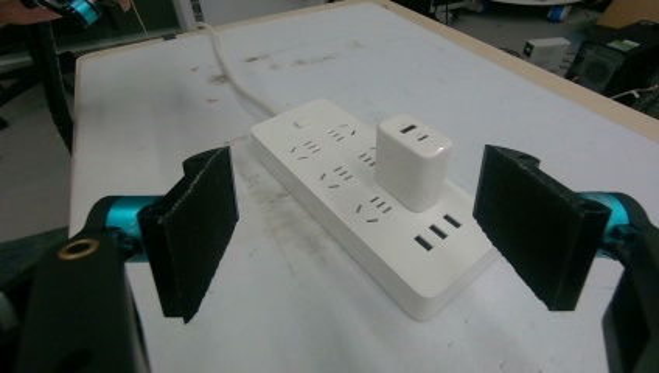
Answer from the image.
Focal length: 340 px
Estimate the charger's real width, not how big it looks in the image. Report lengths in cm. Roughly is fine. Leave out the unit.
5
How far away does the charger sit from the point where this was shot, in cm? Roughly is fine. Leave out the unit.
21
